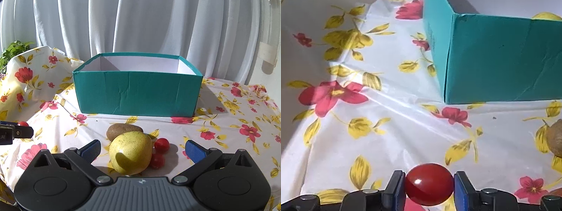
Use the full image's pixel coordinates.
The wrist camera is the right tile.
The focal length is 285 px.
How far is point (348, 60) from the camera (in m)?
0.376
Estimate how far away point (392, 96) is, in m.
0.322
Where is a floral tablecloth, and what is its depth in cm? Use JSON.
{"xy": [351, 95], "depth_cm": 31.9}
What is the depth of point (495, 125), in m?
0.296
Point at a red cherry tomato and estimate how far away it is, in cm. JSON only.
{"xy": [429, 189], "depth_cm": 13.4}
